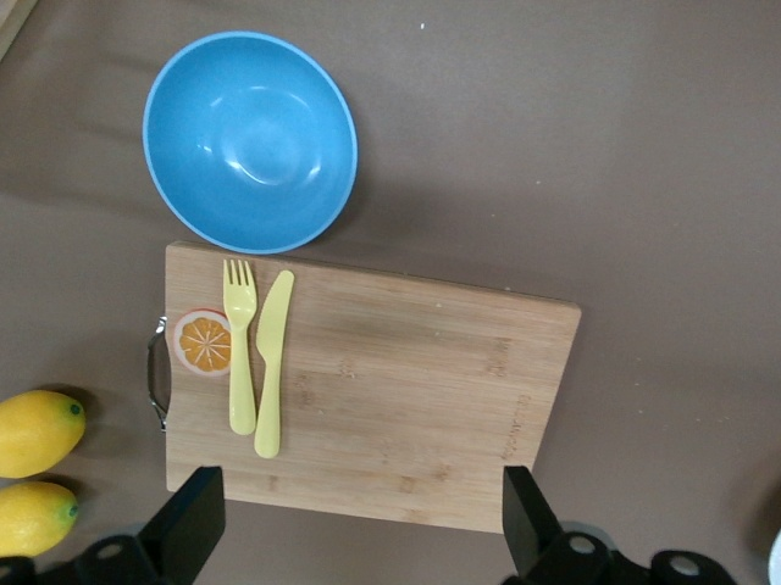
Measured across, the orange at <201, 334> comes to 4.5 centimetres.
